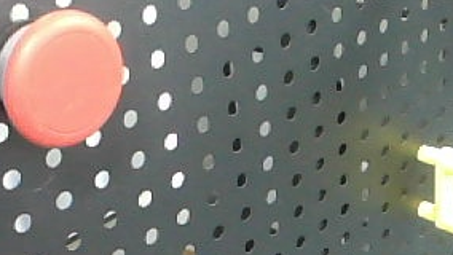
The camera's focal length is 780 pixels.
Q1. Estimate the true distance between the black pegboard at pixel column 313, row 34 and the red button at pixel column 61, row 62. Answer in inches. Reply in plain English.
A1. Between the black pegboard at pixel column 313, row 34 and the red button at pixel column 61, row 62, the distance is 5.7 inches.

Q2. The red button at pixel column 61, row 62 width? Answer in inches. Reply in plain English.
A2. For the red button at pixel column 61, row 62, the width is 1.5 inches.

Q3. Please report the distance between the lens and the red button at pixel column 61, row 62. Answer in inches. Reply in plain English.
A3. The red button at pixel column 61, row 62 is at a depth of 8.5 inches.

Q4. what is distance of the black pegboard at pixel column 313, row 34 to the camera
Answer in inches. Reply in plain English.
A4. In this image, the depth of the black pegboard at pixel column 313, row 34 is roughly 12.7 inches.

